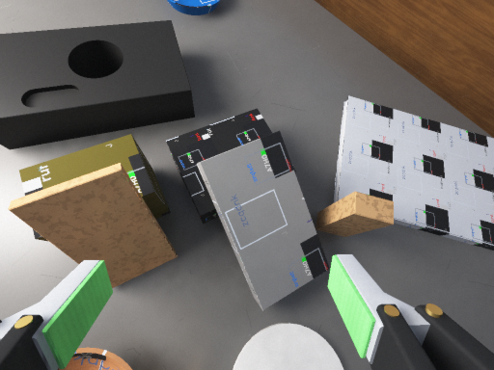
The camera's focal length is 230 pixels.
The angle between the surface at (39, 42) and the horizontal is 0 degrees.
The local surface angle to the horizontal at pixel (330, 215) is 90 degrees.
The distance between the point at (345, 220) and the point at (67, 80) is 29.3 centimetres.
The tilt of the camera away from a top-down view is 22 degrees.
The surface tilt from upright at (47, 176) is 90 degrees.
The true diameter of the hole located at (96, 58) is 5.3 centimetres.
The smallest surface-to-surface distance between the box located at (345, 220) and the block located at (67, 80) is 18.4 centimetres.
